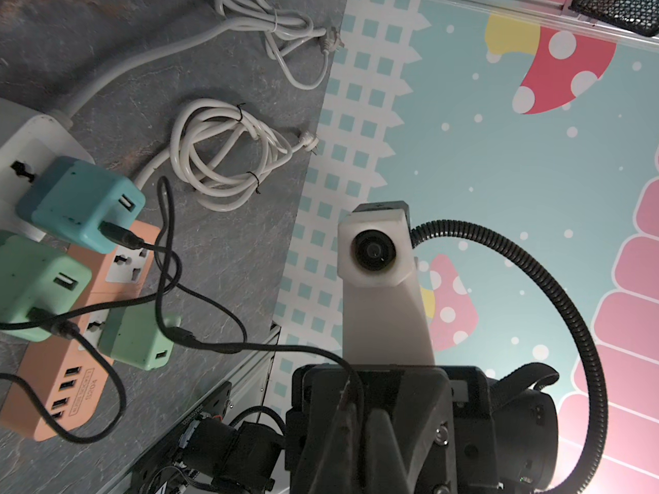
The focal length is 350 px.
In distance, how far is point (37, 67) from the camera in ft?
0.725

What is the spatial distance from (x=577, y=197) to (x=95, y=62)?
2.418 feet

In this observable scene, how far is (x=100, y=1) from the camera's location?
9.54 inches

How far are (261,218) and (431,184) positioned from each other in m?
0.352

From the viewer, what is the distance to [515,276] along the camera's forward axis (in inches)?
26.21

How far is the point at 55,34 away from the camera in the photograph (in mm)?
225

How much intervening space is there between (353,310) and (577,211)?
2.125 ft

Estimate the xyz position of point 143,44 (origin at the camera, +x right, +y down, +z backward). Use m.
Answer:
(-0.143, -0.148, -0.281)

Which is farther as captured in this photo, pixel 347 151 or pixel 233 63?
pixel 347 151

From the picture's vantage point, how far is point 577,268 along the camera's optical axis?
632 mm

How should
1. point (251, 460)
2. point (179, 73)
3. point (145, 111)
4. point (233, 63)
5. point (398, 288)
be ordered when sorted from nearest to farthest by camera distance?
point (398, 288) → point (145, 111) → point (179, 73) → point (233, 63) → point (251, 460)

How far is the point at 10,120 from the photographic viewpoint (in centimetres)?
19.8

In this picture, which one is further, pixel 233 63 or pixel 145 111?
pixel 233 63

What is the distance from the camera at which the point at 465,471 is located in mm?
167

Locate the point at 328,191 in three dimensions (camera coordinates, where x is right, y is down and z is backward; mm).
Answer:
(3, -115, -759)

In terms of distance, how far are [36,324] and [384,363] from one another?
0.166 meters

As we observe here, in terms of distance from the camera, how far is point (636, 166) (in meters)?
0.587
